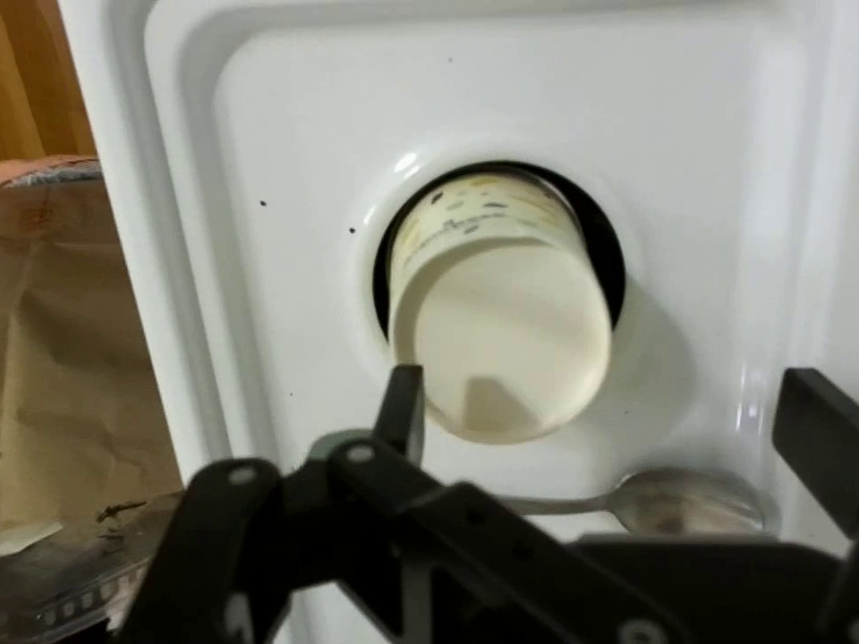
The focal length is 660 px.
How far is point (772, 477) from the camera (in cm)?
28.0
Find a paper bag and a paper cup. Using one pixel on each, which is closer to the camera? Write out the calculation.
Paper bag: at (33, 441), depth ≈ 37.4 cm
Paper cup: at (498, 309), depth ≈ 17.6 cm
Compare the depths: 17.6 < 37.4
Answer: paper cup
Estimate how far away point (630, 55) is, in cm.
23.2
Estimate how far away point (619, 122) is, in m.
0.241
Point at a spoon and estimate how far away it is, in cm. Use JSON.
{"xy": [669, 502], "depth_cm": 28.1}
